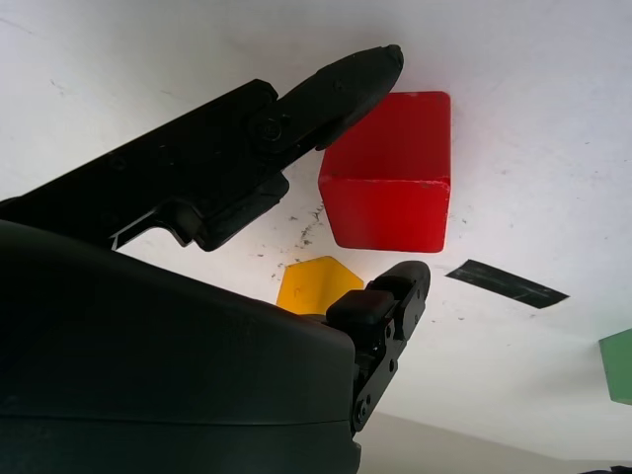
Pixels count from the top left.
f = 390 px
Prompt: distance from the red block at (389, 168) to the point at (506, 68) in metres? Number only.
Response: 0.059

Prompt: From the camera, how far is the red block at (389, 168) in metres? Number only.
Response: 0.142

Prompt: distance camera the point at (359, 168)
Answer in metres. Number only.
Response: 0.145

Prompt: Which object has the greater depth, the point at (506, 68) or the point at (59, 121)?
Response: point at (59, 121)

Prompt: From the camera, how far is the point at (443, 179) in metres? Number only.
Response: 0.135

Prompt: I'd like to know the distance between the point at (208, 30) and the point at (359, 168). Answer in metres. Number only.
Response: 0.084

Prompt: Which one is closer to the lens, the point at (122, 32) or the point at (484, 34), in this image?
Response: point at (484, 34)

